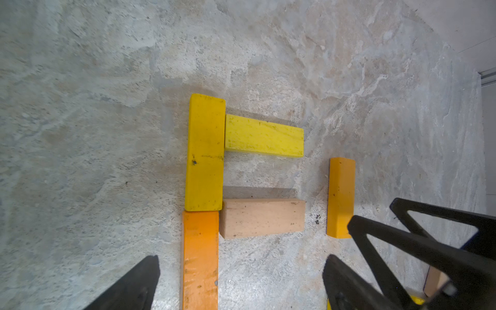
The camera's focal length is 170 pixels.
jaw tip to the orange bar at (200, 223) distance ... 0.05 m.
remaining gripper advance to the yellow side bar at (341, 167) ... 0.12 m.
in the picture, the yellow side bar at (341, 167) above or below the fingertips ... Above.
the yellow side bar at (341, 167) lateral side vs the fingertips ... Right.
